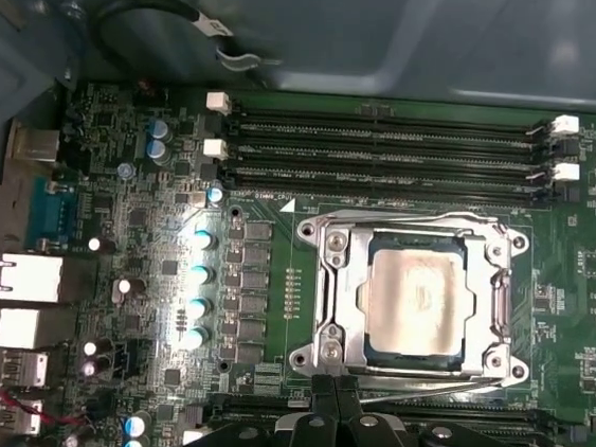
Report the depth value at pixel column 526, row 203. Its depth is about 185 mm.
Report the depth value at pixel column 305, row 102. Its depth is about 192 mm.
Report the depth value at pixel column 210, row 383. Its depth is about 176 mm.
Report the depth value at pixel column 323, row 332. Its depth is about 175 mm.
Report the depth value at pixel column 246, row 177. Its depth is about 183 mm.
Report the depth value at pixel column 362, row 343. Its depth is about 171 mm.
